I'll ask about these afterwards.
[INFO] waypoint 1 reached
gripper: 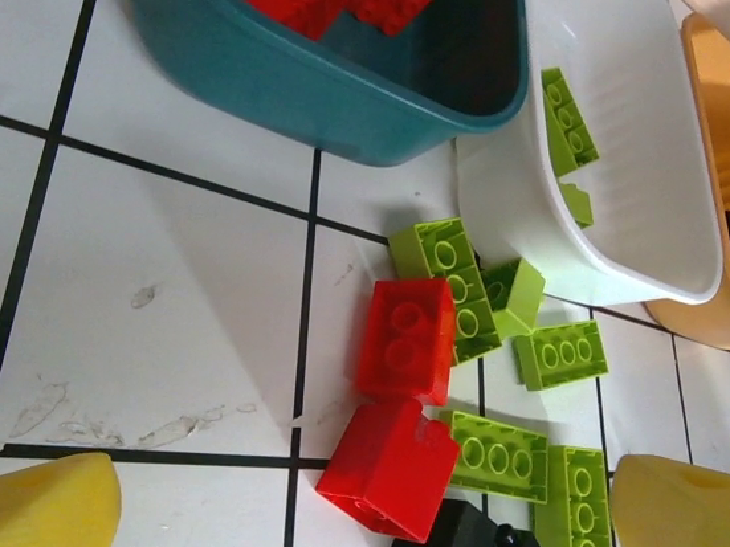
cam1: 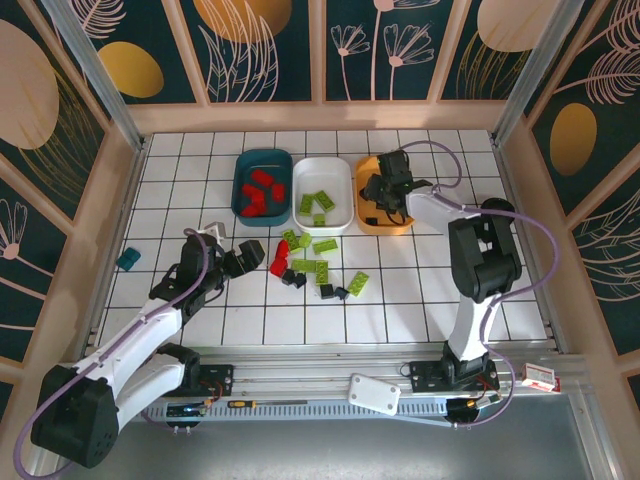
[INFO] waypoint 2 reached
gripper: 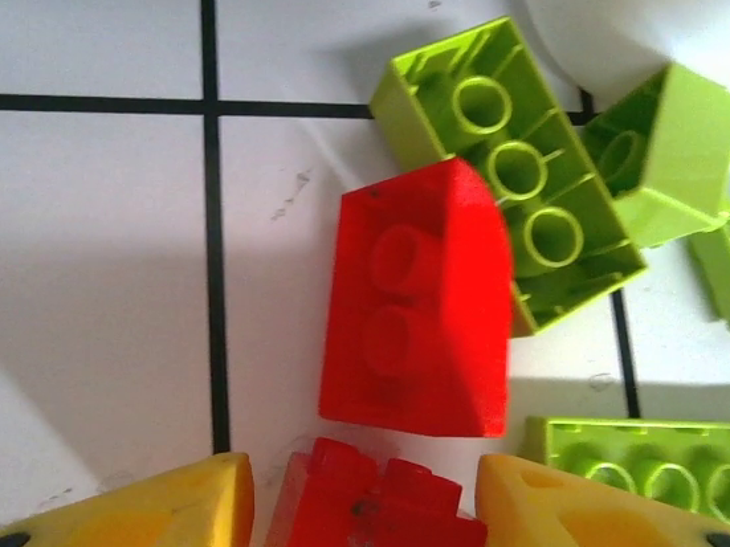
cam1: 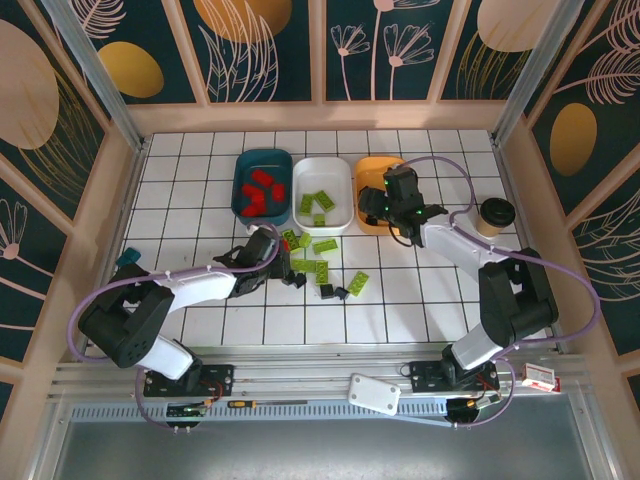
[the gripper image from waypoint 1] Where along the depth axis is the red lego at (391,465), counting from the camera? 179 mm
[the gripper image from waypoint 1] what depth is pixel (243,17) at 149 mm
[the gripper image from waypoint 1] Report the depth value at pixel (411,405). 193 mm
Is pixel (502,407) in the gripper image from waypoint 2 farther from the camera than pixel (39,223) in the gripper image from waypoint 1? no
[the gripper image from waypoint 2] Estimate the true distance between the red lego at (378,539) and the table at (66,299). 78 mm
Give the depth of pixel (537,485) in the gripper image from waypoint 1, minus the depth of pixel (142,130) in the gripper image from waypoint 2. 129 mm
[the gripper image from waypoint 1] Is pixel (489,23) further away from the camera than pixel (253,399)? yes
